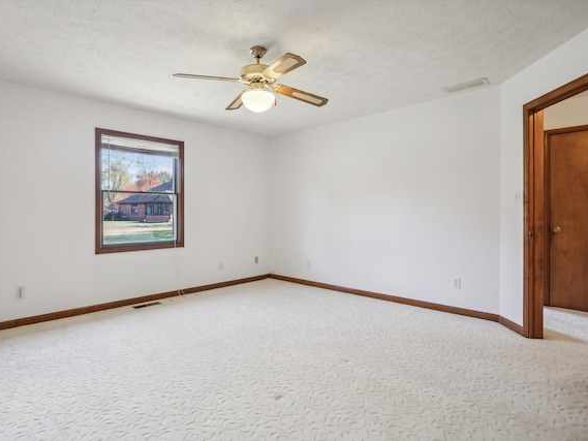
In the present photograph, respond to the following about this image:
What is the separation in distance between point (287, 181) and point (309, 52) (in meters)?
3.08

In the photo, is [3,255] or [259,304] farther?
[259,304]

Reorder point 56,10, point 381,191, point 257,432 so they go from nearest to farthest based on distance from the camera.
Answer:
point 257,432
point 56,10
point 381,191

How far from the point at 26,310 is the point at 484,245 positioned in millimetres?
4979

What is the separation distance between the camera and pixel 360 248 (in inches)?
190

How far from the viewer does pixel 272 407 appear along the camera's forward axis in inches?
80.1

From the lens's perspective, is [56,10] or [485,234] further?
[485,234]

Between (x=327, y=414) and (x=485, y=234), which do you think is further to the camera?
(x=485, y=234)

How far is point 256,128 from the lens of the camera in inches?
211

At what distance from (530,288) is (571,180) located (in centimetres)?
199

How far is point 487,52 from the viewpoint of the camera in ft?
9.32

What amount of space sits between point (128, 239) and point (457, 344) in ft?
13.0

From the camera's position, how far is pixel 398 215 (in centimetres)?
444

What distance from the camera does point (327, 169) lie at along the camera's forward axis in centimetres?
520

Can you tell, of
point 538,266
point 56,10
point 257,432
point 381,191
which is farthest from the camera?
point 381,191

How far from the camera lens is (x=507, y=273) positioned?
3520 mm

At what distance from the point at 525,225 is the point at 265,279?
3.93 metres

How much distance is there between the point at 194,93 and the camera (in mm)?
3680

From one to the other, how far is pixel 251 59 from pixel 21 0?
1.58 metres

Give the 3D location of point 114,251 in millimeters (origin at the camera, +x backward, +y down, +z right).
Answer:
(-4146, 390, -2265)

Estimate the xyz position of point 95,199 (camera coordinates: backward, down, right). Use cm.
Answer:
(-395, -25, -239)

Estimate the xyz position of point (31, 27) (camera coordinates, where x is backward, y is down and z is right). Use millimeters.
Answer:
(-2331, -1378, -1874)

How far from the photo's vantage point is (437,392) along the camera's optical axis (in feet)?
7.28
